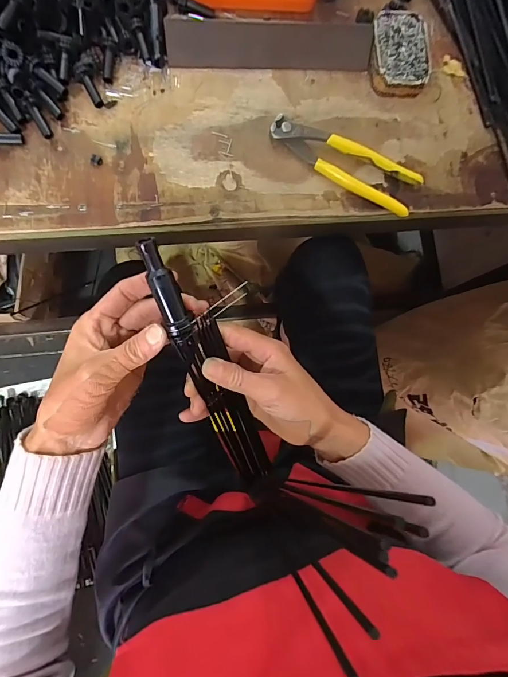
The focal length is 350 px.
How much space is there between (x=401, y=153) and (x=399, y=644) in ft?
1.393

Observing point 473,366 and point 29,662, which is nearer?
point 29,662

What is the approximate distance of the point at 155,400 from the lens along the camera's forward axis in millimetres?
409

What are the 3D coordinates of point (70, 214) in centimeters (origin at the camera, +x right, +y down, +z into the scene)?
(-17.8, -12.0, 34.1)

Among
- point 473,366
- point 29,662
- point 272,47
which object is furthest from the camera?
point 473,366

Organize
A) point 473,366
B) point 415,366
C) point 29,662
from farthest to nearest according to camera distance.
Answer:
point 415,366, point 473,366, point 29,662

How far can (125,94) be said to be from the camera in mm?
363

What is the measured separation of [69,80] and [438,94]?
393 millimetres

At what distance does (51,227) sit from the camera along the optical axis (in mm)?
338

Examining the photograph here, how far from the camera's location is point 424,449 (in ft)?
3.012

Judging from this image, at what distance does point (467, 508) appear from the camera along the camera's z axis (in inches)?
13.61

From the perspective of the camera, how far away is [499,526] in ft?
1.122

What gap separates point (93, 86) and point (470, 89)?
0.411 meters

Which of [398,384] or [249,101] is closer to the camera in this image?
[249,101]

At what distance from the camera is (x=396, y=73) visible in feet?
1.245

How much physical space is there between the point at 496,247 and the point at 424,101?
51.8 cm

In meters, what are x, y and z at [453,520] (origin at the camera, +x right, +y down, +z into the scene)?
(0.193, 0.176, 0.340)

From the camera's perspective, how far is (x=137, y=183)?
0.352 meters

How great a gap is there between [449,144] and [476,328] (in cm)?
34.0

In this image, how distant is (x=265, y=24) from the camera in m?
0.366

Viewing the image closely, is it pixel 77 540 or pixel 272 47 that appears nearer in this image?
pixel 77 540

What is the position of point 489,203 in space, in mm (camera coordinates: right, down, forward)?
(259, -148, 387)

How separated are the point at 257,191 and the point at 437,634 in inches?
14.51
